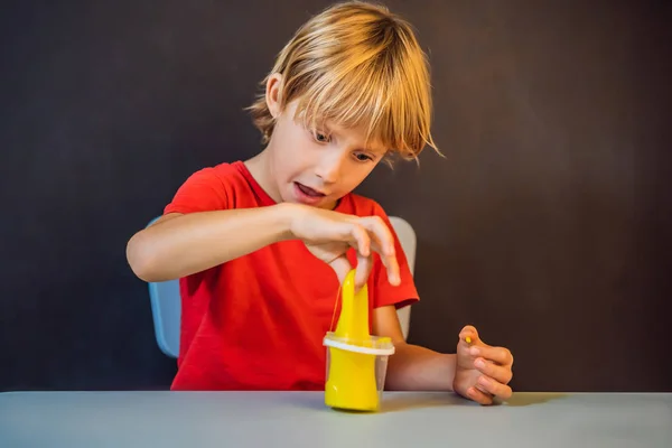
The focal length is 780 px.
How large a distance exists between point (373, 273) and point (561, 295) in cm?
58

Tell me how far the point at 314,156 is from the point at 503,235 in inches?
28.8

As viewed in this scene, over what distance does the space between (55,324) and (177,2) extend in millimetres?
698

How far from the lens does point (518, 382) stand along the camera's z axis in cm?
174

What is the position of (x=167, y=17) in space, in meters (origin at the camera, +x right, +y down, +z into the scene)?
(-0.34, -0.42, 1.59)

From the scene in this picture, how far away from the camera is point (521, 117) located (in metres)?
1.70

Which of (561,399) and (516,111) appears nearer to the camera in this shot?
(561,399)

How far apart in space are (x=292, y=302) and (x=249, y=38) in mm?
630

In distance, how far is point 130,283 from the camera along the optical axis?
5.19 feet

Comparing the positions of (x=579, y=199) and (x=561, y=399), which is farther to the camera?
(x=579, y=199)

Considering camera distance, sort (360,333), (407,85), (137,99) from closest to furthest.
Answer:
(360,333), (407,85), (137,99)

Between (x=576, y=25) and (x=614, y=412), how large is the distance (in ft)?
3.53

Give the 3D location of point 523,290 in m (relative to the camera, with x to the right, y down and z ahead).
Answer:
(0.41, 0.15, 1.71)

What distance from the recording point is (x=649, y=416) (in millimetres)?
858

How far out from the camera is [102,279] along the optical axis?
1571 millimetres

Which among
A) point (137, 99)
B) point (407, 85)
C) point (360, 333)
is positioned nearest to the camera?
point (360, 333)

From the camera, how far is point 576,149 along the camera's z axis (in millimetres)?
1708

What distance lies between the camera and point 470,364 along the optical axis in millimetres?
980

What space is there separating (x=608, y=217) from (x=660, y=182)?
0.14 m

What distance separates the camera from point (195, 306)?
4.18 ft

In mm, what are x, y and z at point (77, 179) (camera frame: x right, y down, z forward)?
(-518, -89, 1561)

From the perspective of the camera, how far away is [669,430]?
79 cm

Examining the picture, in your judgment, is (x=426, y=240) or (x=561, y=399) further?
(x=426, y=240)
